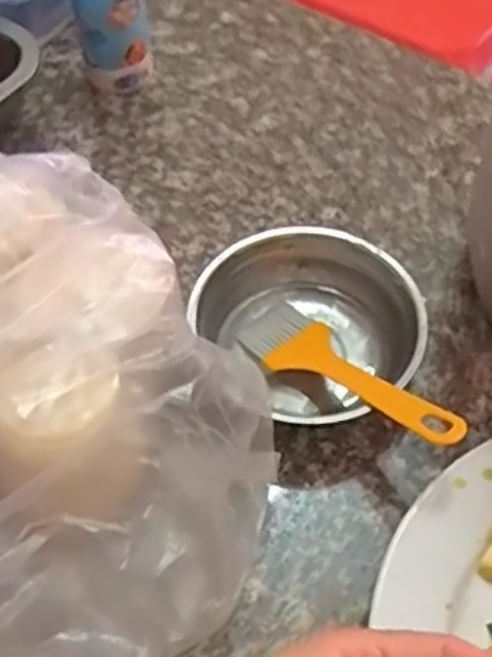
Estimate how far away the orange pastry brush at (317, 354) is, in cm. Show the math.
Edges: (249, 322), (458, 442)
True span across the view ≈ 12.1 cm
Span in pixels = √((458 − 249)² + (442 − 322)²) = 241 px
Focal length ≈ 800 px
Distance from the camera = focal length × true span ÷ span in pixels = 800 × 12.1 ÷ 241 = 40.2 cm
